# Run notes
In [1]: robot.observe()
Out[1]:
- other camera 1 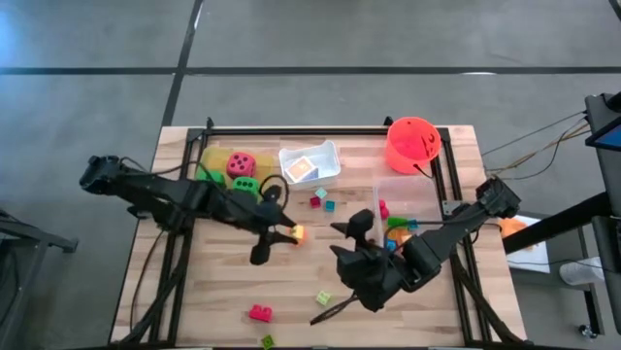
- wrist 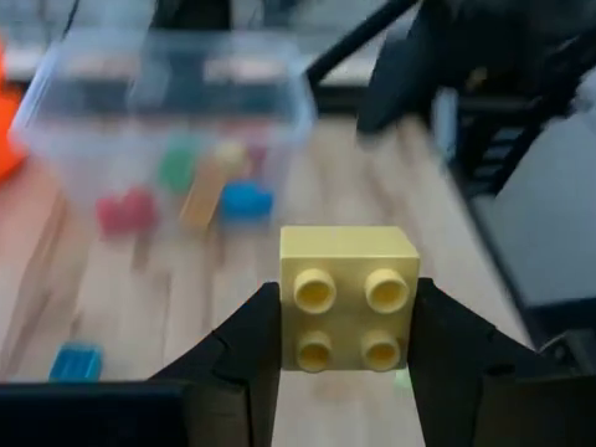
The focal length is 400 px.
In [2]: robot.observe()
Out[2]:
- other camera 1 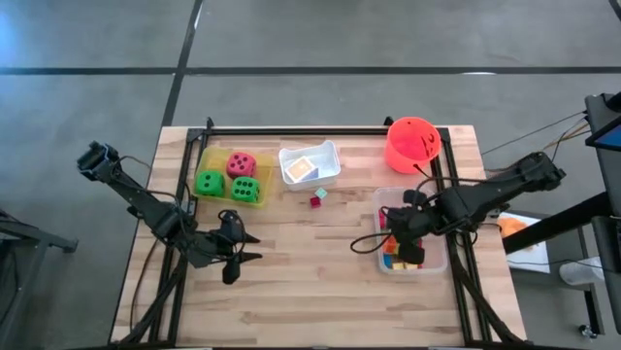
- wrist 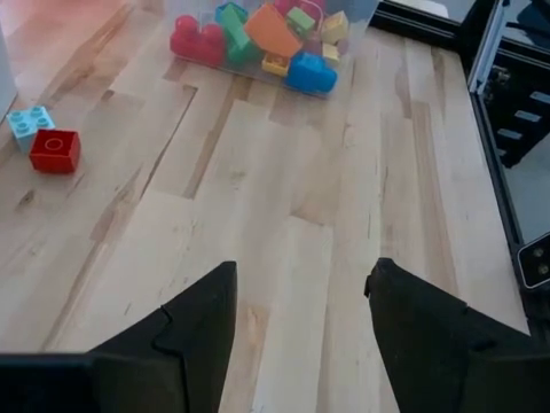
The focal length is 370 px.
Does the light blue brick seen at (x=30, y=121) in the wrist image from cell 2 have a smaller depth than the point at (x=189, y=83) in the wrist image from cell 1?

Yes.

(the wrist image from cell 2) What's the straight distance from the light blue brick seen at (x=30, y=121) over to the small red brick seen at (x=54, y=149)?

About 4.4 centimeters.

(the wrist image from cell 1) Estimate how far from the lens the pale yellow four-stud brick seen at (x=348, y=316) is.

About 9.5 centimeters.

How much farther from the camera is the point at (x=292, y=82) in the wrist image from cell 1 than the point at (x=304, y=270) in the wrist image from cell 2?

11.5 centimeters.

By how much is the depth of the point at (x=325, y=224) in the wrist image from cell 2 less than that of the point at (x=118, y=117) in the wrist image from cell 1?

18.9 centimeters.

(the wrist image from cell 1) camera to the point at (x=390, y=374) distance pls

About 37.3 centimeters.

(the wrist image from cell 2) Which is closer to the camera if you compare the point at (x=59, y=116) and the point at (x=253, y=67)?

The point at (x=59, y=116).

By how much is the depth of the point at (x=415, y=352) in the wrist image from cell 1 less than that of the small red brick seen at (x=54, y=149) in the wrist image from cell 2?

22.0 centimeters.

